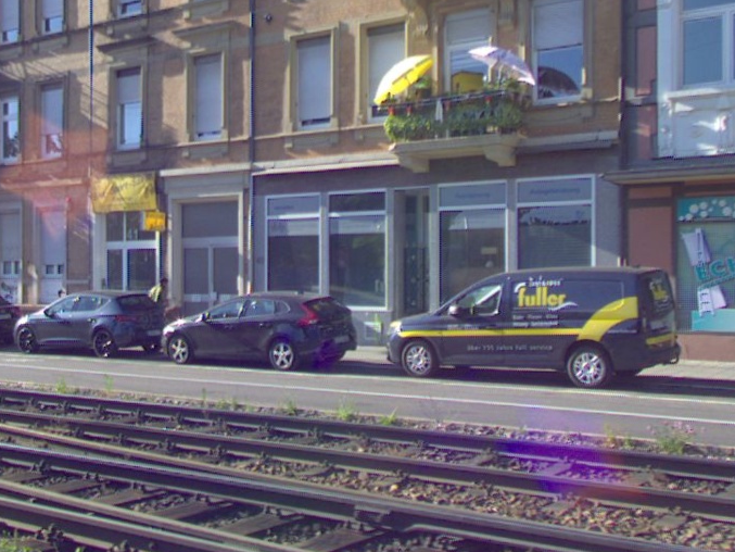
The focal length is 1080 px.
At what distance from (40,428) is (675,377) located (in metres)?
11.7

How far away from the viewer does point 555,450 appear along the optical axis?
9447 millimetres

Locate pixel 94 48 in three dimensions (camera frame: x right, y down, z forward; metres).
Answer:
(-7.71, -6.29, 29.91)

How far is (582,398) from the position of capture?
15.9 meters

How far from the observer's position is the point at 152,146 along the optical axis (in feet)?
94.7

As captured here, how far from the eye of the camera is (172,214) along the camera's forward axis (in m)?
28.5

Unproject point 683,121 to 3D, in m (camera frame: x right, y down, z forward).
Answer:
(5.81, -2.86, 21.83)

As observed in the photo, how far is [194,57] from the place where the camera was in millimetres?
28211

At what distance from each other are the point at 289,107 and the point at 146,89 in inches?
191

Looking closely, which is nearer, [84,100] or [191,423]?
[191,423]

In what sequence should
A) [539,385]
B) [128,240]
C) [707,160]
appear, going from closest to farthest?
[539,385] < [707,160] < [128,240]

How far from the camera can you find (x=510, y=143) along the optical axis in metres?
23.2

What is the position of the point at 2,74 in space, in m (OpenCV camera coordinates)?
(-11.30, -6.13, 32.33)

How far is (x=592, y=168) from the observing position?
22754 millimetres

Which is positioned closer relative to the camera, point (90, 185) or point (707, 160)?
point (707, 160)

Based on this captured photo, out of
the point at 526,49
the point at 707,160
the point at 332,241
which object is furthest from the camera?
the point at 332,241

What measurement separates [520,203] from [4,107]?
58.2ft

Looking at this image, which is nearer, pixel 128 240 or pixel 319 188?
pixel 319 188

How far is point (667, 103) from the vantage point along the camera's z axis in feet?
72.0

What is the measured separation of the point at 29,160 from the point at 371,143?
1204 centimetres

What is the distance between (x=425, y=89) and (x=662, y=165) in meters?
5.06

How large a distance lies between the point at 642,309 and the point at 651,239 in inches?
190

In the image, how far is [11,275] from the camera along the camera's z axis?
32.3 m
